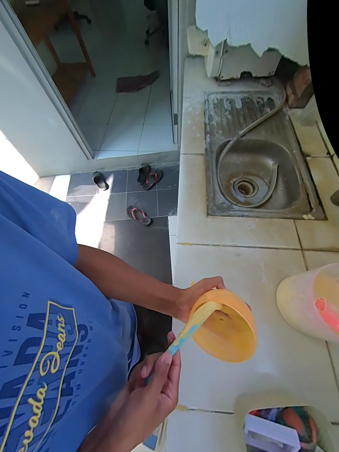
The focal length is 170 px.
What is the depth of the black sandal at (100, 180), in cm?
172.9
